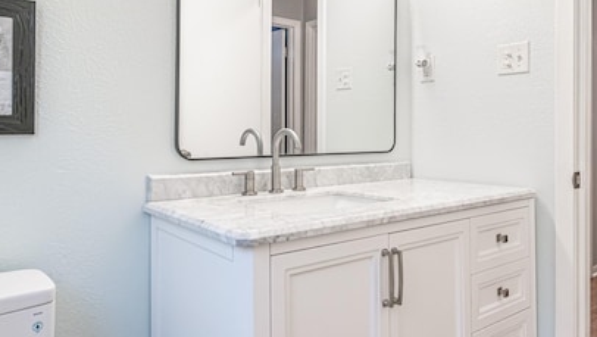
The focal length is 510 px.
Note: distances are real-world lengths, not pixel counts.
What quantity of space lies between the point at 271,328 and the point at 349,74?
1.24 metres

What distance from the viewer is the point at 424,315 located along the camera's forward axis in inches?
55.4

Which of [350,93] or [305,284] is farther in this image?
[350,93]

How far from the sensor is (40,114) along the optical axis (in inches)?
51.5

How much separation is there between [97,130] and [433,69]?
1.37 metres

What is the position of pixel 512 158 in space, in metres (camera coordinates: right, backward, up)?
(0.78, -1.88, 0.04)

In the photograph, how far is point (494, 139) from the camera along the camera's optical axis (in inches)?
76.2

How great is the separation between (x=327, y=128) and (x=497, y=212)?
27.1 inches

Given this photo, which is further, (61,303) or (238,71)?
(238,71)

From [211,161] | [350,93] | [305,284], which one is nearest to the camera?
[305,284]

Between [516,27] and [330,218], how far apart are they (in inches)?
45.5

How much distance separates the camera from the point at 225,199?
61.5 inches

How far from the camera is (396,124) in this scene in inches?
86.4

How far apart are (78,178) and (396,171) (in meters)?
1.29

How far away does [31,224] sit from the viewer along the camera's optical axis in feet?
4.26

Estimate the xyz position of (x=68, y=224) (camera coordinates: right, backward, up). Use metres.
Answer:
(-0.62, -1.36, -0.15)

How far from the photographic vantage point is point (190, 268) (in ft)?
4.14

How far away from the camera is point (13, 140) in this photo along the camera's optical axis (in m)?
1.27

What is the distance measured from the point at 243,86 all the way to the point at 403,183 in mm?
781

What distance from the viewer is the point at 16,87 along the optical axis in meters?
1.26

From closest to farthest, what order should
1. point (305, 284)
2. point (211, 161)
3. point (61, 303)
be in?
point (305, 284)
point (61, 303)
point (211, 161)

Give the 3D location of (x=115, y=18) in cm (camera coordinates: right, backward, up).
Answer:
(-52, -142, 42)
